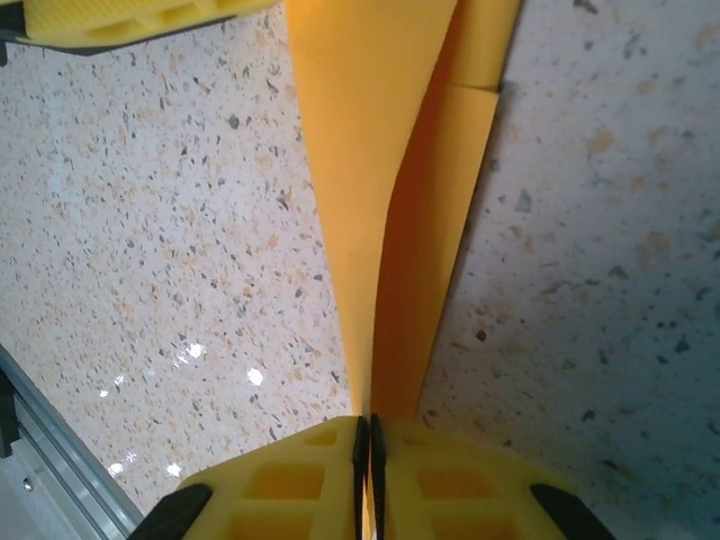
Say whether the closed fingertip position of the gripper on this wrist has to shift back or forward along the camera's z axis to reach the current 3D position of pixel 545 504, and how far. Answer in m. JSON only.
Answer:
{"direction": "back", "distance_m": 0.036}

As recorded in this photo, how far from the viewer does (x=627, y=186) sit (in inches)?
2.50

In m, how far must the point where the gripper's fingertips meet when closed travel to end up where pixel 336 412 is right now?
0.020

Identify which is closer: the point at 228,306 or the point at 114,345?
the point at 228,306

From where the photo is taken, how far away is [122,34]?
0.083 meters

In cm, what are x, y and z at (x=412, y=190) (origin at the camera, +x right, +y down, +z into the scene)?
(0.9, -1.5, 8.1)

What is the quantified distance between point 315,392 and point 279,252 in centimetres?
3.7

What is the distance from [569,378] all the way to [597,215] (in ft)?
0.092

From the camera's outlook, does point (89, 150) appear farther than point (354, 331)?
Yes

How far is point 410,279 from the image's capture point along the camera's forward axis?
0.086 meters

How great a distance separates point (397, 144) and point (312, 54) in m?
0.027

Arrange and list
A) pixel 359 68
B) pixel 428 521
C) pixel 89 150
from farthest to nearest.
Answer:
pixel 89 150, pixel 359 68, pixel 428 521

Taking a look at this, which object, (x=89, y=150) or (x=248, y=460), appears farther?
(x=89, y=150)

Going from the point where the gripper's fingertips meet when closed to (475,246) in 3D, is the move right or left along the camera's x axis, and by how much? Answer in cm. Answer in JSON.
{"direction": "right", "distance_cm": 1.9}

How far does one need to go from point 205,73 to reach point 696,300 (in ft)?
0.371

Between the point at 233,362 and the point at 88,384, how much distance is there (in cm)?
12.0

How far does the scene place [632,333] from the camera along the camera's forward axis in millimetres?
68

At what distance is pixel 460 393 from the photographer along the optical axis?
0.089 meters

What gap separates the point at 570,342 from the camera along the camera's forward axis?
7.3 centimetres

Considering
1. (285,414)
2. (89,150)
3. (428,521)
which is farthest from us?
(89,150)

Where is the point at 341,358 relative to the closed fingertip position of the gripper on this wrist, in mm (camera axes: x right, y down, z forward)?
(-6, -15, 13)

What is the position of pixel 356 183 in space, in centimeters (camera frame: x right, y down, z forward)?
(-0.1, -1.8, 8.8)

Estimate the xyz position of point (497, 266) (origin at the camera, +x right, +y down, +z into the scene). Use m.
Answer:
(0.024, -0.002, 0.078)

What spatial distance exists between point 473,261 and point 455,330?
0.014 m

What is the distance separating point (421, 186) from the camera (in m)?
0.080

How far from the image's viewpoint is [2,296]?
255mm

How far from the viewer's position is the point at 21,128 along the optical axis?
7.21 inches
